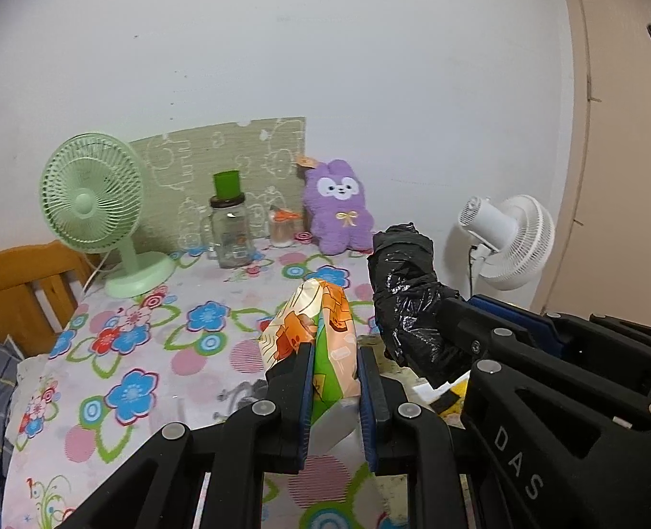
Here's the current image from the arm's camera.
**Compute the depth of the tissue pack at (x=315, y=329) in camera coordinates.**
11.8cm.

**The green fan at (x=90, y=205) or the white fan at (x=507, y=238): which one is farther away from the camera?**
The white fan.

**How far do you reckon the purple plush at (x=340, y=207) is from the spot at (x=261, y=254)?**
19.6cm.

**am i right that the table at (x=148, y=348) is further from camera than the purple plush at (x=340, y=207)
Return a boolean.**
False

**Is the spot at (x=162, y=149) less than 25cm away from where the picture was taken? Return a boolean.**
False

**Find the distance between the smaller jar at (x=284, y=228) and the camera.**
63.4cm.

